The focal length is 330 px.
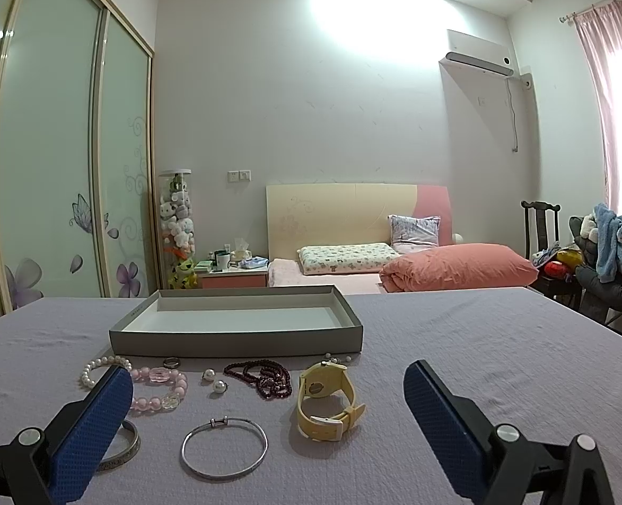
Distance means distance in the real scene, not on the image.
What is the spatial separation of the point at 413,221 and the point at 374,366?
213.4 cm

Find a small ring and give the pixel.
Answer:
(171, 363)

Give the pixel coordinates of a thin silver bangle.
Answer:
[224,449]

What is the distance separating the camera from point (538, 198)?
8.274 feet

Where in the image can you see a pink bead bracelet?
(163, 393)

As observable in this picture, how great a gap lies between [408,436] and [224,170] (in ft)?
7.529

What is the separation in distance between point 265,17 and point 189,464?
2.838m

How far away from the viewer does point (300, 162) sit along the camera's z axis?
7.644 feet

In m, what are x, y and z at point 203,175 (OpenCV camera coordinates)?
(-0.769, -0.575, 2.264)

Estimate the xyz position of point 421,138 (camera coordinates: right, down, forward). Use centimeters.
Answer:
(89.0, -90.2, 239.6)

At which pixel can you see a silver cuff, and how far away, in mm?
[121, 449], 188 mm

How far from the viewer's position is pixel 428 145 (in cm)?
240.7

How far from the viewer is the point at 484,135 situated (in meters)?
2.450

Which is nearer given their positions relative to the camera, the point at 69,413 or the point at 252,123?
the point at 69,413

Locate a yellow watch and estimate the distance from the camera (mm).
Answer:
[327, 401], 279 mm

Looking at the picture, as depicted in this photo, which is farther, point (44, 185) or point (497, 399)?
point (44, 185)

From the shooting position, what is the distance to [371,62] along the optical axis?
2273 mm

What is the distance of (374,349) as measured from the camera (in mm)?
389

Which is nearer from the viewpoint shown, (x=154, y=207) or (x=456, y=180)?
(x=154, y=207)

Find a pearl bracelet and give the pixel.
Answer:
(94, 368)

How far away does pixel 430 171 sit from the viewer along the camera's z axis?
7.989 feet

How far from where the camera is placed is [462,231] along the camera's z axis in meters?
2.518

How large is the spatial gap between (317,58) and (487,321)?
7.886ft
